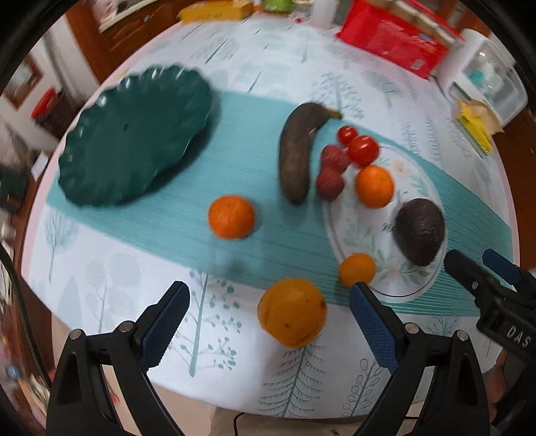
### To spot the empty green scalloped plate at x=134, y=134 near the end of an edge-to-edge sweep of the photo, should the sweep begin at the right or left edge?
right

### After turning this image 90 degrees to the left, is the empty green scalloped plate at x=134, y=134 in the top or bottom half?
bottom

